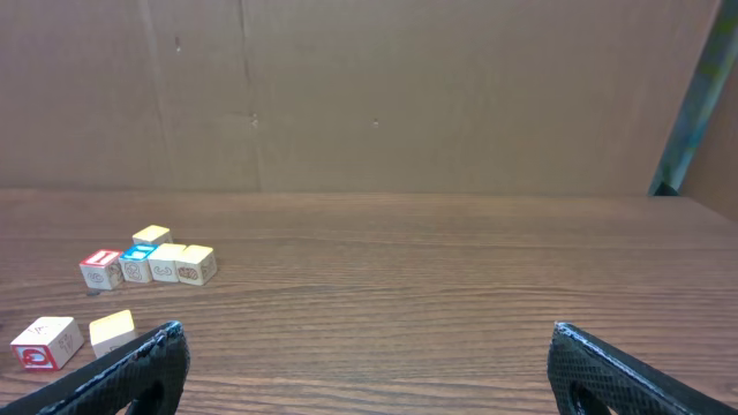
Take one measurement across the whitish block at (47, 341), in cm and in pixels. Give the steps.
Actual span ≈ 4.1 cm
Edge pixels: (33, 324), (65, 362)
Apparent span = √((65 − 33)² + (362 − 324)²) = 50 px
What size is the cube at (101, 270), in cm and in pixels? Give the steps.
Actual span ≈ 4.1 cm
Edge pixels: (100, 250), (102, 288)
Apparent span = √((102 − 100)² + (288 − 250)²) = 38 px
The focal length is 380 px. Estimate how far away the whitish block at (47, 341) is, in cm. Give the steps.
Depth = focal length × actual span / apparent span = 380 × 4.1 / 50 = 31.2 cm
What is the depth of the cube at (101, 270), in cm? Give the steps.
Depth = focal length × actual span / apparent span = 380 × 4.1 / 38 = 41.0 cm
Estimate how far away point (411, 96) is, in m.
0.572
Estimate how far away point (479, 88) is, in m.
0.568
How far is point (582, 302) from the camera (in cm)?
39.2
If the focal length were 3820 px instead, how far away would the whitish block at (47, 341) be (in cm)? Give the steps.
Depth = focal length × actual span / apparent span = 3820 × 4.1 / 50 = 313.2 cm
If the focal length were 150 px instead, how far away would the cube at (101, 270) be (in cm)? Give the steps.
Depth = focal length × actual span / apparent span = 150 × 4.1 / 38 = 16.2 cm
